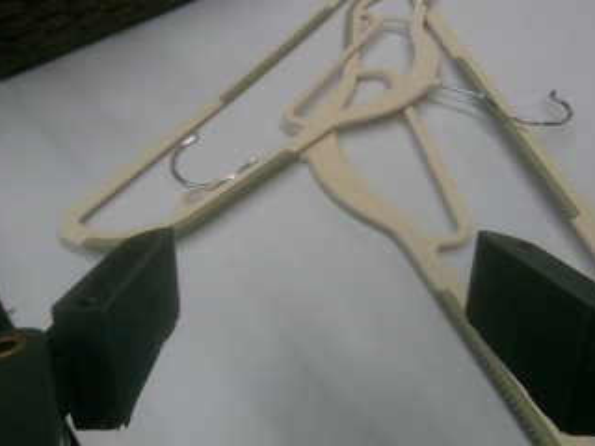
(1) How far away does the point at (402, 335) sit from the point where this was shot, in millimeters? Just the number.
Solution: 173
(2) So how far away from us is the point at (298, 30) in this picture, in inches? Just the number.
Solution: 13.1
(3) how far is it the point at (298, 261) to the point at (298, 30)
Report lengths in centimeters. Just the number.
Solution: 22.3
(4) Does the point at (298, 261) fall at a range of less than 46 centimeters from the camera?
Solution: yep
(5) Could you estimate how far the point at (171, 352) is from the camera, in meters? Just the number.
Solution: 0.172
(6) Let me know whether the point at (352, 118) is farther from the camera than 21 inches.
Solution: nope
